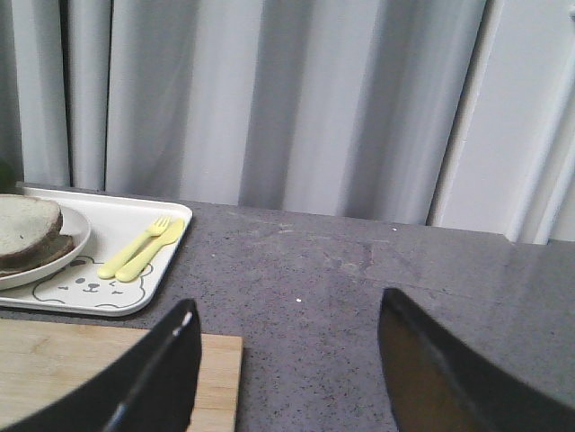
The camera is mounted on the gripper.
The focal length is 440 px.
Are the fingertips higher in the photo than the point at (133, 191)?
No.

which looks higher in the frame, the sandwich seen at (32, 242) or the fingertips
In the frame, the sandwich seen at (32, 242) appears higher than the fingertips.

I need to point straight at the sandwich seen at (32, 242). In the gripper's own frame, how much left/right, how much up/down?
Shift 27.3 cm left and 13.2 cm down.

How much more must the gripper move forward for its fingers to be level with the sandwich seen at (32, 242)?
The sandwich seen at (32, 242) is 33.0 cm ahead.

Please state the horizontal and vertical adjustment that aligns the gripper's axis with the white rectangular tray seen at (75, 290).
You'd move 23.2 cm left and 18.4 cm down.

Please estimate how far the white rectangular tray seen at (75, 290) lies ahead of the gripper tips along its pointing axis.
Estimated 32.0 cm.

